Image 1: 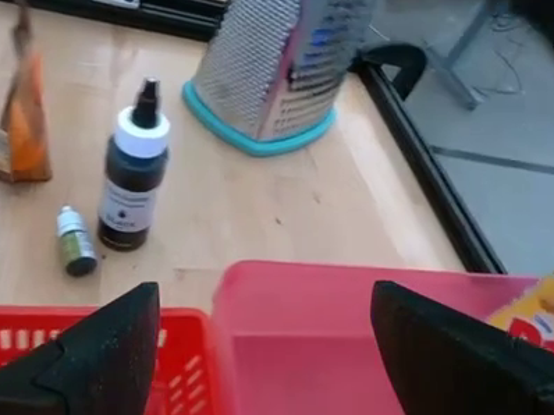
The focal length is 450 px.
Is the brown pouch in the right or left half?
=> left
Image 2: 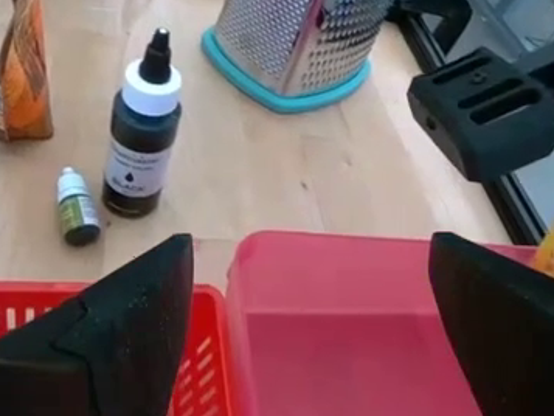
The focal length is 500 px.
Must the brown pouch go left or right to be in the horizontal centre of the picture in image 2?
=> right
